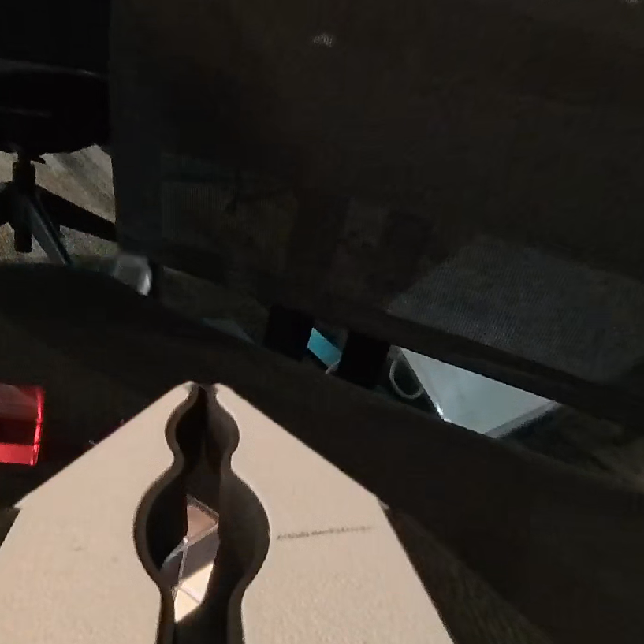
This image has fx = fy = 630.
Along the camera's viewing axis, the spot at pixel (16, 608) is 7 centimetres out.
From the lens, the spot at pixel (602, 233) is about 39 centimetres away.
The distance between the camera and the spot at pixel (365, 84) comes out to 41 centimetres.
